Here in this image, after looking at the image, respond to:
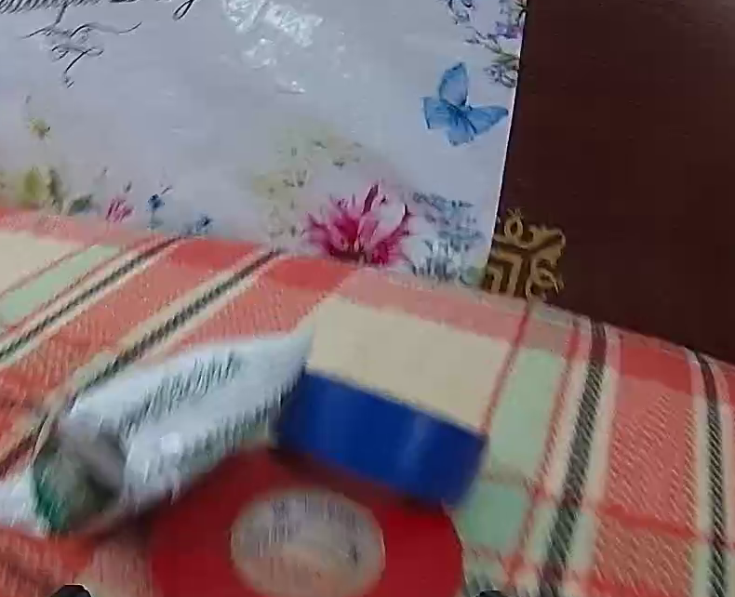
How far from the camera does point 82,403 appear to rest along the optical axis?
12.8 cm

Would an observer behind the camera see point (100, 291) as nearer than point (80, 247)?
Yes

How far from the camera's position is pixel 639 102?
0.927ft

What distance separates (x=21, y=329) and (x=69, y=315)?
0.02 meters

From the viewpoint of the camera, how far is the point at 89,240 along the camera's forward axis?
1.048 feet

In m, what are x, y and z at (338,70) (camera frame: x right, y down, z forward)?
(-0.012, -0.110, 0.317)

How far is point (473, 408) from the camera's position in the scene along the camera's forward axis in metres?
0.23

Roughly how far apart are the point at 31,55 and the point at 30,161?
0.07 m

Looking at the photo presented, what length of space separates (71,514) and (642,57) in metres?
0.28

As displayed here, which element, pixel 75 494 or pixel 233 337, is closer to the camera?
pixel 75 494

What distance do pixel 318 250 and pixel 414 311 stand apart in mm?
86

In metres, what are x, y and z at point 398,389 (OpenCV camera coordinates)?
(0.011, 0.030, 0.231)

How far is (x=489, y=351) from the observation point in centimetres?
26.1

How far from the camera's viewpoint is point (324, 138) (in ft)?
1.08

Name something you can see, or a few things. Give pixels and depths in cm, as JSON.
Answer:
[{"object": "blue tape roll", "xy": [380, 440], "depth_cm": 15.8}, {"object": "white-and-green packet", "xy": [153, 434], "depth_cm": 13.1}]

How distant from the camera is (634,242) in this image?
0.998 feet

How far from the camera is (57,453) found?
5.41 inches

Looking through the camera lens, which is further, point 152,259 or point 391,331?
point 152,259
